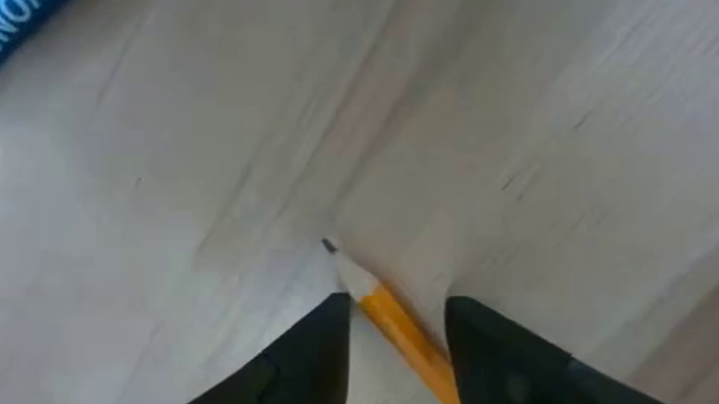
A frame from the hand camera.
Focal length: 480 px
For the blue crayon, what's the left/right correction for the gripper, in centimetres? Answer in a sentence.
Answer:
Centering the tool tip on the blue crayon calls for a sideways translation of 7.5cm left.
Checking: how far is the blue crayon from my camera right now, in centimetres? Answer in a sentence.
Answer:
The estimated depth of the blue crayon from the camera is 8.7cm.
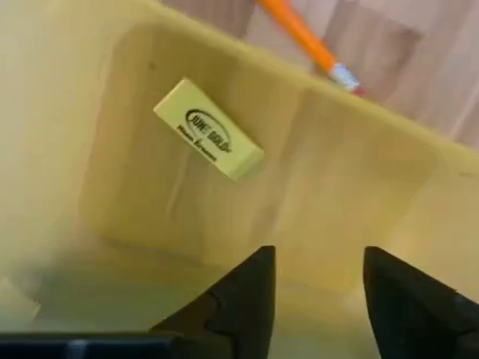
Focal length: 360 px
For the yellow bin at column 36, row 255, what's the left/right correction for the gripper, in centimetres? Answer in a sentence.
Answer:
Centering the tool tip on the yellow bin calls for a sideways translation of 14.2cm left.
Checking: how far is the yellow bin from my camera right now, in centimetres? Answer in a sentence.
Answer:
The estimated depth of the yellow bin from the camera is 18.3cm.
